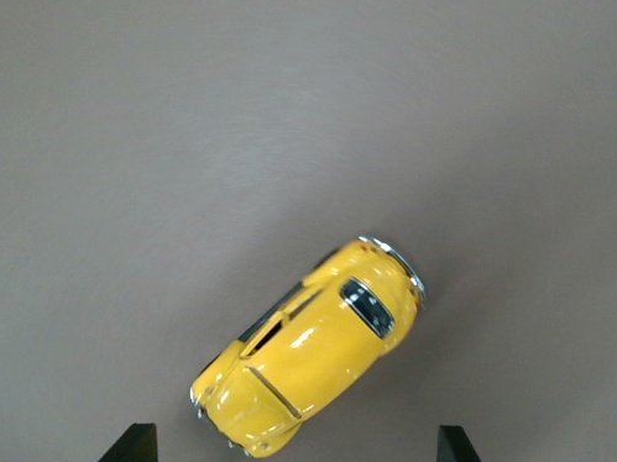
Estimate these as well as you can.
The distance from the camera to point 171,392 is 8.6 inches.
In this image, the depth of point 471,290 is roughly 8.3 inches.
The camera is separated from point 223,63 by 8.2 inches.
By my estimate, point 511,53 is 8.1 inches from the camera.
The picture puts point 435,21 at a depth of 8.1 inches.
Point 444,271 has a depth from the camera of 8.3 inches.
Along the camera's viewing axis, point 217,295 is 8.4 inches out.
